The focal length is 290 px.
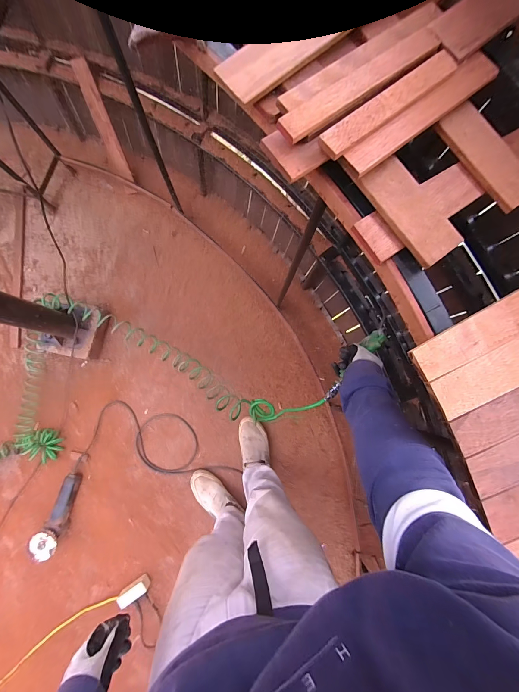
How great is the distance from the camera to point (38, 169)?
1246mm

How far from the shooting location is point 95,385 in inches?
45.39

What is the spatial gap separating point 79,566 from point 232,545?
0.767m

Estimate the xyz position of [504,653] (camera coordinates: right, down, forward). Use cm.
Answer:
(12.5, 15.7, 14.6)

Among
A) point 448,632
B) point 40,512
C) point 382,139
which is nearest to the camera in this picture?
point 448,632

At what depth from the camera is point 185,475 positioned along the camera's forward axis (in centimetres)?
113.8

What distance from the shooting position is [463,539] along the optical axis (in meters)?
0.241

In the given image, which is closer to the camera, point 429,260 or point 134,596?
point 429,260

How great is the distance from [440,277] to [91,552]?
150.5 centimetres

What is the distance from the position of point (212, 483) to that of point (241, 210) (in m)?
1.126

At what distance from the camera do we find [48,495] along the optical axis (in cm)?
111.4

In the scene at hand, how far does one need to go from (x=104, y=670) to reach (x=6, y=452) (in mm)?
1009

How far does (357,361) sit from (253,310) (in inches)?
27.68

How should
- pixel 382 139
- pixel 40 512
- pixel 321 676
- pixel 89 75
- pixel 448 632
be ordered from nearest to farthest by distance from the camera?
pixel 448 632
pixel 321 676
pixel 382 139
pixel 89 75
pixel 40 512

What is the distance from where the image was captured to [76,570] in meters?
1.085

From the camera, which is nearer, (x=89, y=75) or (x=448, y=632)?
(x=448, y=632)

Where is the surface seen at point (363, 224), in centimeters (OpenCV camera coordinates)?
(14.0, -16.5, 38.8)

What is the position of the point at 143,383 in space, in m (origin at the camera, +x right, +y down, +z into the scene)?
(-0.473, 0.152, 1.169)

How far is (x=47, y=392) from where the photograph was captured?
1115 millimetres

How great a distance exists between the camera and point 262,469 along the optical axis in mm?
1013

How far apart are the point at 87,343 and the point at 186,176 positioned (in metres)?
0.837

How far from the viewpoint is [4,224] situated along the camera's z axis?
3.920 ft

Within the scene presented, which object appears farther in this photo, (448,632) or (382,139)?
(382,139)
